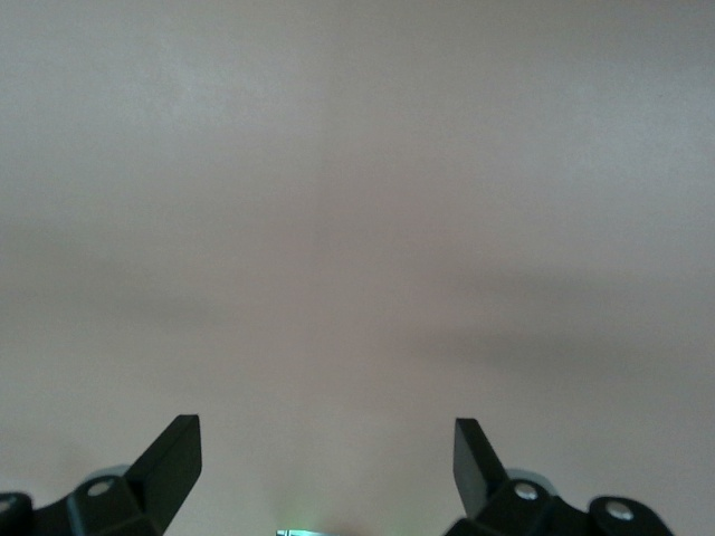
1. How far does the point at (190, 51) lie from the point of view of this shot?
50.1 cm.
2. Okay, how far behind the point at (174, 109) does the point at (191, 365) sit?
8.0 cm.
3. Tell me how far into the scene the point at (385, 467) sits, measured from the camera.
62.5 cm.
